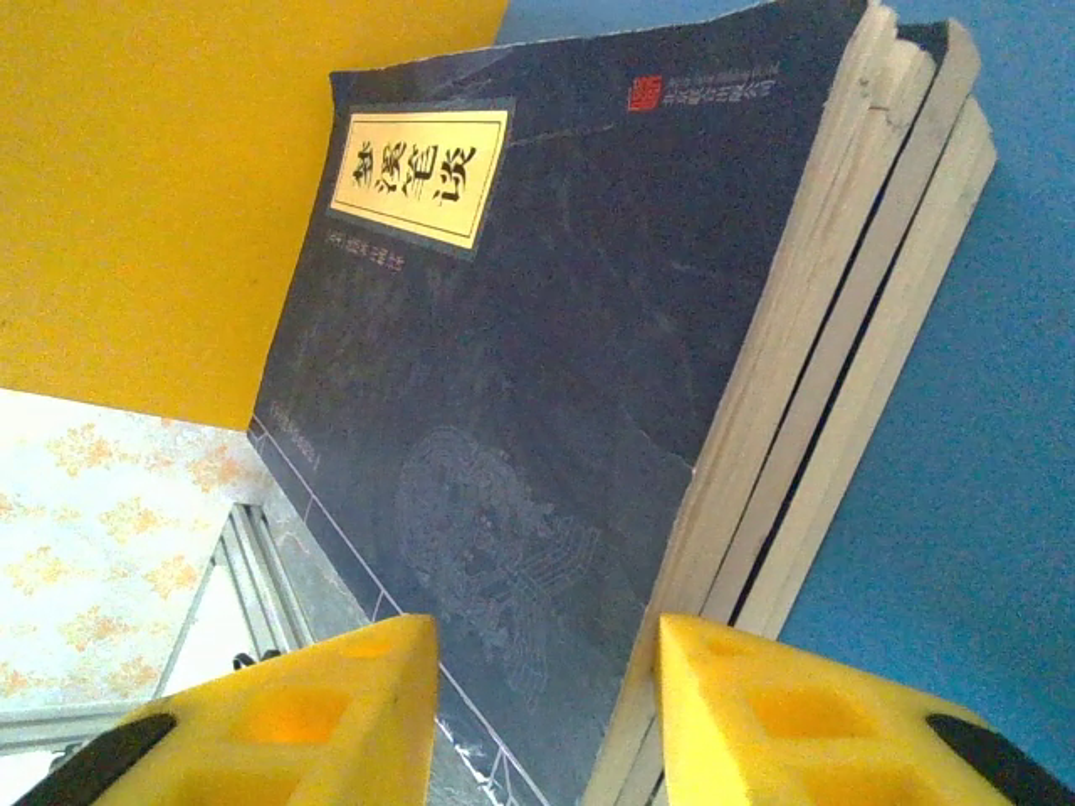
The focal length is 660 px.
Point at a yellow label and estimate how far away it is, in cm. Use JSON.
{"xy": [415, 168], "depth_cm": 16.5}
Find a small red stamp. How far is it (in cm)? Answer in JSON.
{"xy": [644, 99], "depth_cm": 10.3}
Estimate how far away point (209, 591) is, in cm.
73.5
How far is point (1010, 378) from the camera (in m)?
0.100
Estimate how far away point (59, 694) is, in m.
0.713
